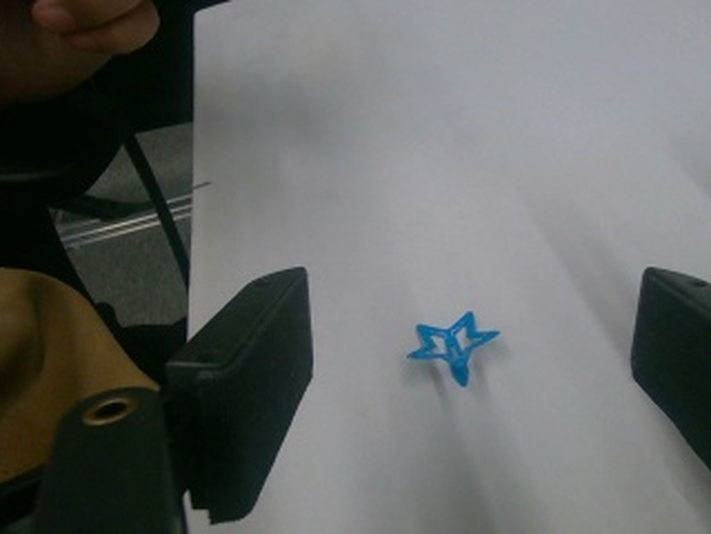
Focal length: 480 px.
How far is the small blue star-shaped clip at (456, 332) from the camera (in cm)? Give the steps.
Actual size ≈ 2.1 cm
Endpoints: (439, 360), (469, 313)
Size in the image = √((469 - 439)² + (360 - 313)²) = 56 px
Distance from the camera = focal length × actual size / size in the image = 480 × 2.1 / 56 = 18.0 cm
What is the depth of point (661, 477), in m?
0.139
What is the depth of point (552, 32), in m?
0.297
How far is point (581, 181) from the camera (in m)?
0.216
